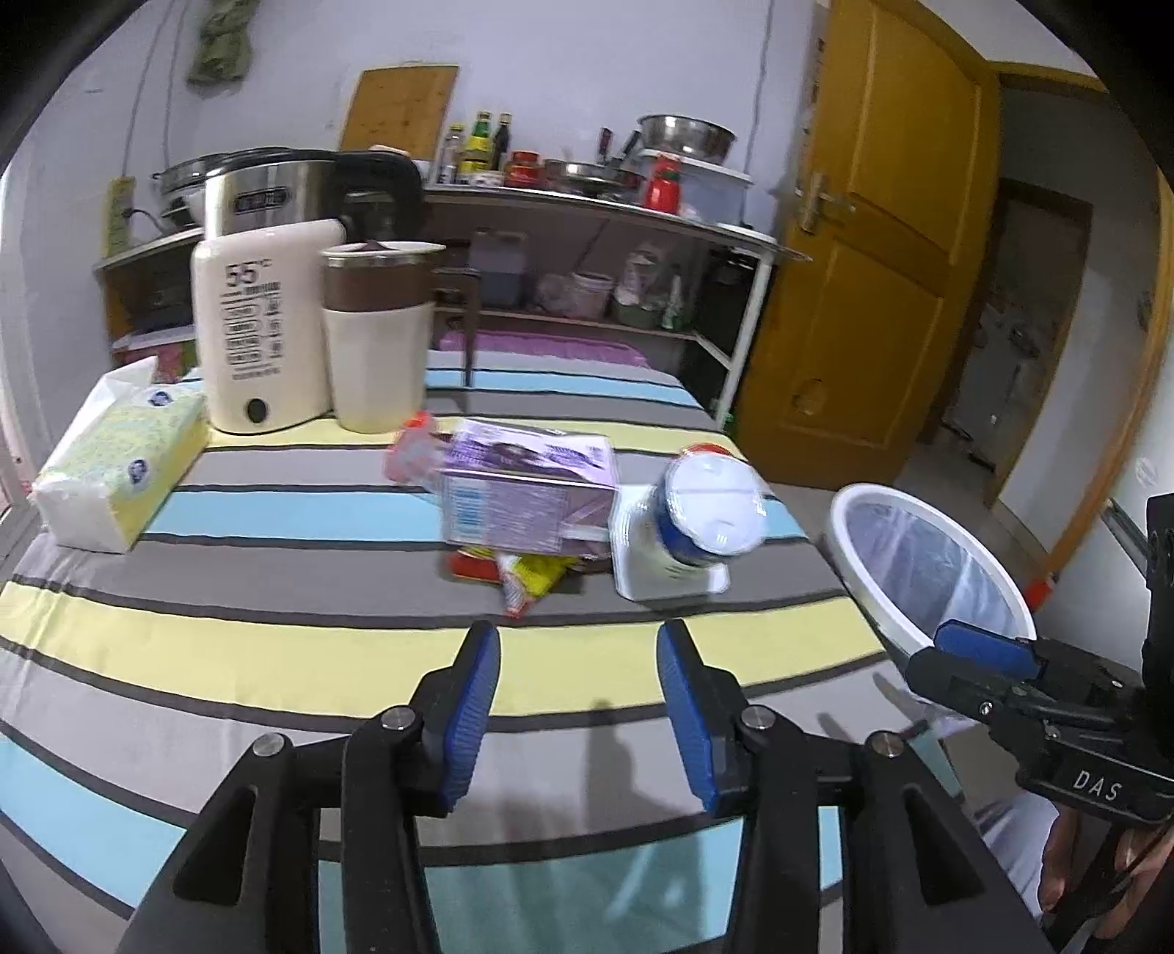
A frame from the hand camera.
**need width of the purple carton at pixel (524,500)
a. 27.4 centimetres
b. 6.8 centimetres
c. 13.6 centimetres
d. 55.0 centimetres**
b. 6.8 centimetres

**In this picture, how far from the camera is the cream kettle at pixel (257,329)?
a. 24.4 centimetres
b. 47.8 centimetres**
a. 24.4 centimetres

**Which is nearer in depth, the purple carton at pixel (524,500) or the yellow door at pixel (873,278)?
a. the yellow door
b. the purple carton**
b. the purple carton

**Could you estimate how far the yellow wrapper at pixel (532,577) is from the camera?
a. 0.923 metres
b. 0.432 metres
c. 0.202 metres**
c. 0.202 metres

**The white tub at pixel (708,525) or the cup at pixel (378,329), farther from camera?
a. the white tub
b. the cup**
b. the cup

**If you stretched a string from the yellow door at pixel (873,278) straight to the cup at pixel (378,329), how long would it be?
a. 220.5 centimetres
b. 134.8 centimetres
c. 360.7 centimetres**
b. 134.8 centimetres

